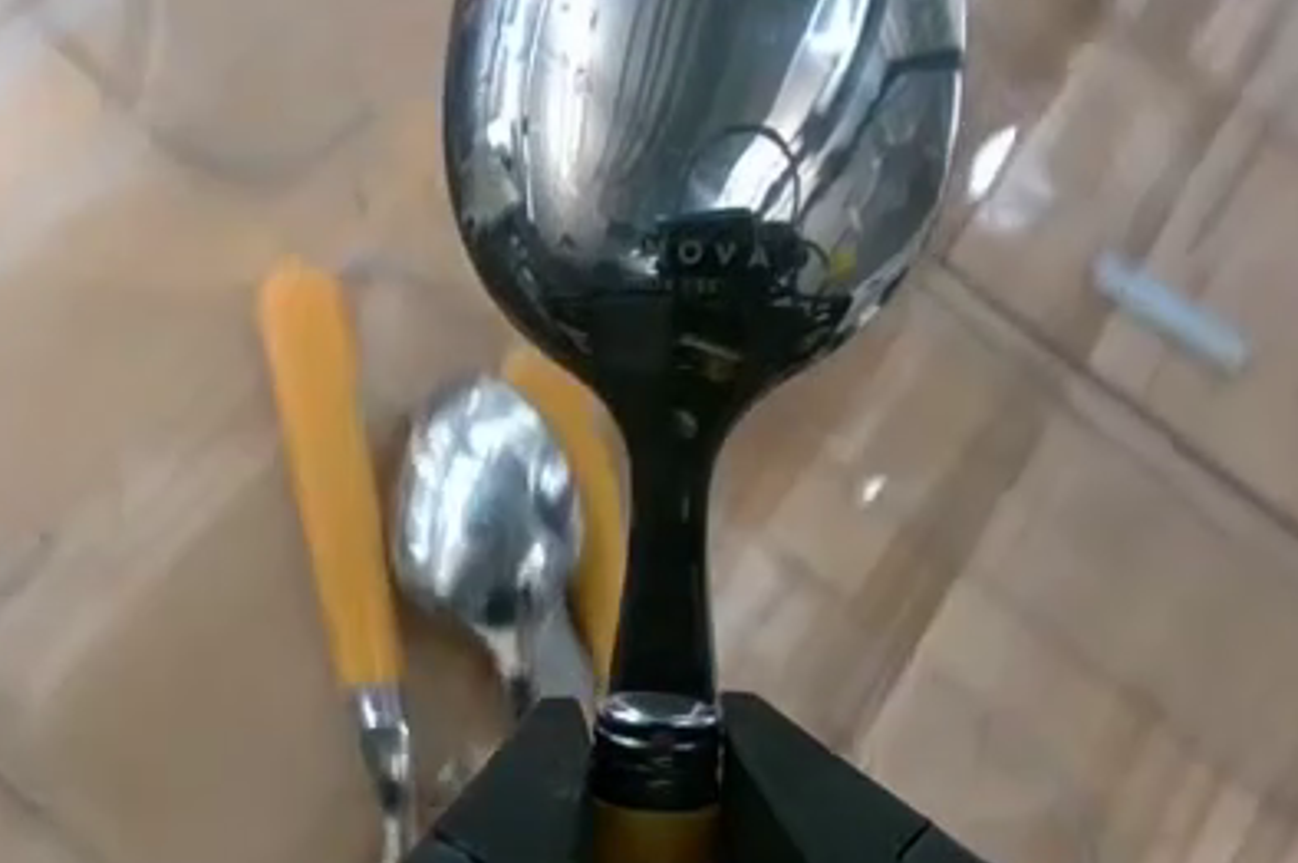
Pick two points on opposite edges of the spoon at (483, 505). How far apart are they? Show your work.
Real size ~ 6.4 cm
Opposite edges: (474, 381), (495, 663)
Size in the image = sqrt((495 - 474)**2 + (663 - 381)**2) = 283 px
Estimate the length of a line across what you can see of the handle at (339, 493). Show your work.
Real size ~ 10.0 cm
Opposite edges: (292, 260), (379, 683)
Size in the image = sqrt((379 - 292)**2 + (683 - 260)**2) = 432 px
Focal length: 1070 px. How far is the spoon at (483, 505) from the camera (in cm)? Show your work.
Distance from the camera = focal length * real size / size in the image = 1070 * 6.4 / 283 = 24.2 cm
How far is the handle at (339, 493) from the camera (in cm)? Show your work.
Distance from the camera = focal length * real size / size in the image = 1070 * 10.0 / 432 = 24.8 cm
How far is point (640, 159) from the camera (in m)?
0.096
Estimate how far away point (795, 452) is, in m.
0.259
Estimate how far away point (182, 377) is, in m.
0.241
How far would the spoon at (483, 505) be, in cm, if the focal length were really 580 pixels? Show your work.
Distance from the camera = focal length * real size / size in the image = 580 * 6.4 / 283 = 13.1 cm
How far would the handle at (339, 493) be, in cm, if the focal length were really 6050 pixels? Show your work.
Distance from the camera = focal length * real size / size in the image = 6050 * 10.0 / 432 = 140.0 cm
